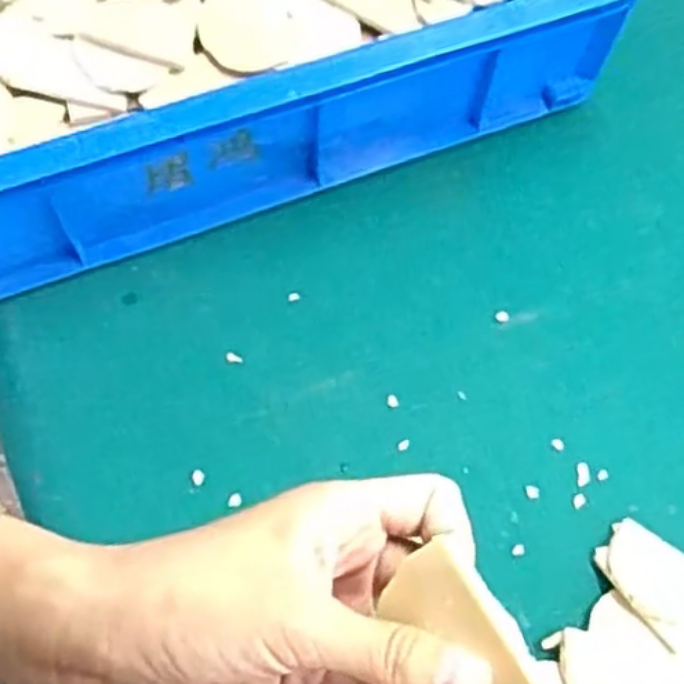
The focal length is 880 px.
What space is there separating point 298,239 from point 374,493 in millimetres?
348

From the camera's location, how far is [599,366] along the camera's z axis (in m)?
0.568

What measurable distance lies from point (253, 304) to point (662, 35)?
37.3cm

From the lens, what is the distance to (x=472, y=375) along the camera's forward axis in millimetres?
563

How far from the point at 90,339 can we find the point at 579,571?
33.7cm

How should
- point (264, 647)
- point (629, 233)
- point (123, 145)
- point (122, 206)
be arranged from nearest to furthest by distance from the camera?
point (264, 647), point (123, 145), point (122, 206), point (629, 233)

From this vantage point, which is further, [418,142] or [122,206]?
[418,142]

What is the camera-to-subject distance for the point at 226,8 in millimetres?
601

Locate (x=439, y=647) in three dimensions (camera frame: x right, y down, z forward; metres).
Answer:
(0.027, 0.085, 0.240)

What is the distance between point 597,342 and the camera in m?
0.576

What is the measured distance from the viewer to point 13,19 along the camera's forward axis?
0.604 meters

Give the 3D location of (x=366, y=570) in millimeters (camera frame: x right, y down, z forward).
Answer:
(8, 71, 271)

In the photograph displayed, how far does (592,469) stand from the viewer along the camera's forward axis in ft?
1.759

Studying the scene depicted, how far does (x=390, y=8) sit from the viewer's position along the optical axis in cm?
64.1

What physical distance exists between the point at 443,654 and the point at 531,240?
16.12 inches

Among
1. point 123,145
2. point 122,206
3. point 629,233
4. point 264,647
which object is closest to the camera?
point 264,647

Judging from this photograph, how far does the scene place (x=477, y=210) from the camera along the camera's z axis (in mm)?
607

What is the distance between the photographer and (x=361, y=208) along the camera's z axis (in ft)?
1.987

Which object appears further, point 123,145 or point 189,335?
point 189,335

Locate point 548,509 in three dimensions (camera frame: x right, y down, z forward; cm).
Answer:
(12.5, 10.2, 52.6)

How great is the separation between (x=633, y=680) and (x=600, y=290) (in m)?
0.255

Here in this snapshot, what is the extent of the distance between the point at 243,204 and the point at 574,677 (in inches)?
14.44
